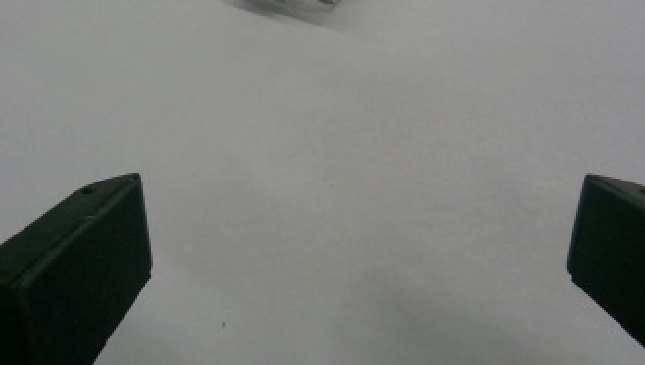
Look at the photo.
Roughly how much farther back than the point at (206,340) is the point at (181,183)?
0.030 m
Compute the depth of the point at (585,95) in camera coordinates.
0.180 m
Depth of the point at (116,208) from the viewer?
0.077 m
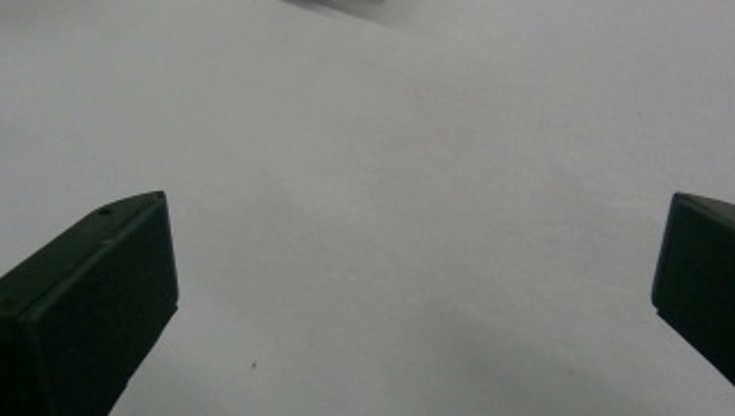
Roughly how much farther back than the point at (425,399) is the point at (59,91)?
0.067 m
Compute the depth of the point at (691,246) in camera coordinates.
0.083 m
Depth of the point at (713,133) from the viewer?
0.170 m
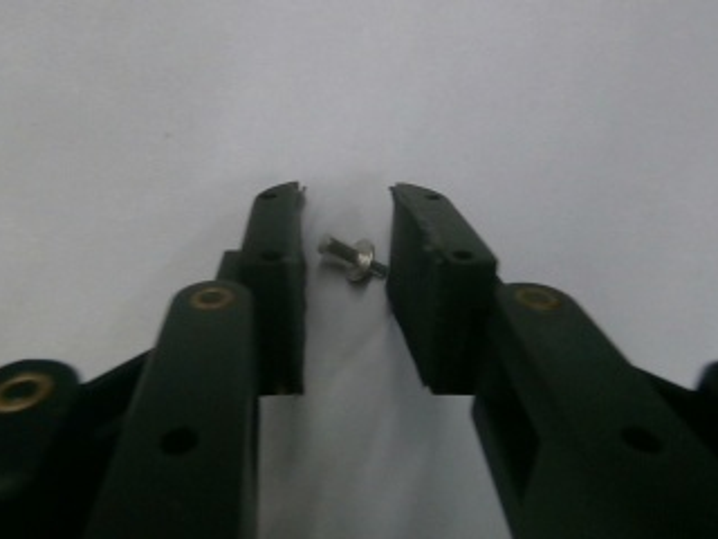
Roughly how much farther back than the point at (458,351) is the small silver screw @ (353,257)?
0.027 m
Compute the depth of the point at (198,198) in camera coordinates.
0.104 m
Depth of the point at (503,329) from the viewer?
0.069 m
